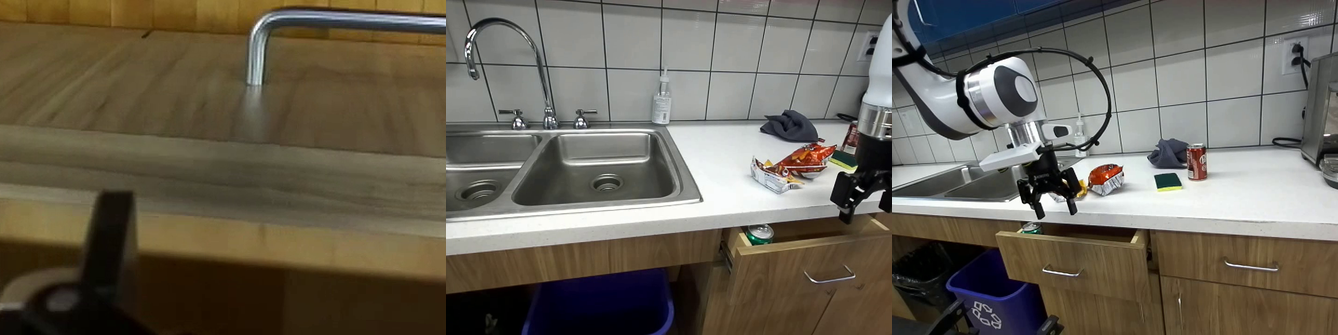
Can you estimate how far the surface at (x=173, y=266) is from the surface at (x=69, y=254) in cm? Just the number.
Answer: 5.0
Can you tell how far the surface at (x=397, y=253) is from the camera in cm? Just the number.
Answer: 36.1
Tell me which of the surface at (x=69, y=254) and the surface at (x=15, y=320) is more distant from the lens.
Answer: surface at (x=69, y=254)
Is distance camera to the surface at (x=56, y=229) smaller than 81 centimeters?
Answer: Yes.
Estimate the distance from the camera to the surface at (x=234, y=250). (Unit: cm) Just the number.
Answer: 37.0
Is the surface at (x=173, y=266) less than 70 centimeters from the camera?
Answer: Yes.
